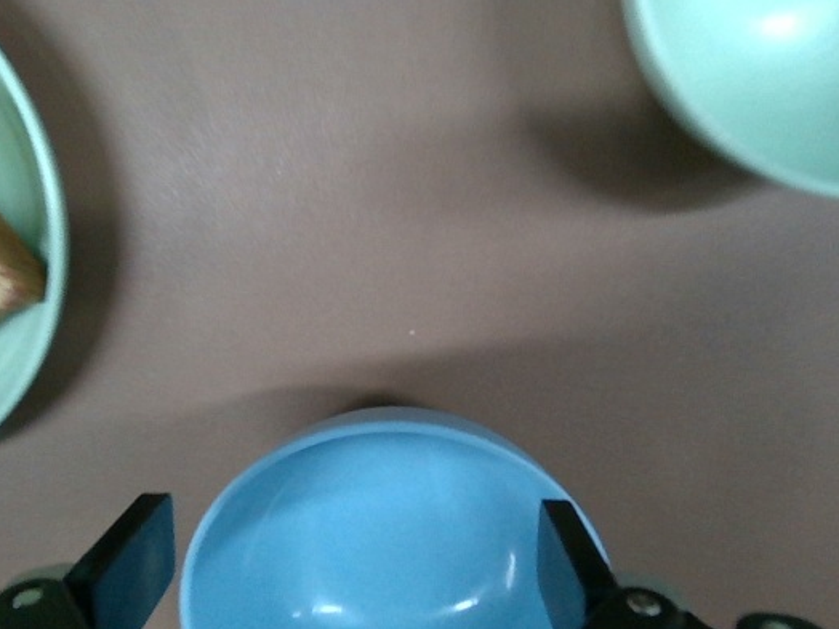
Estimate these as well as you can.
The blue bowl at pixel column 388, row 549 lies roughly 3 inches from the fingertips.
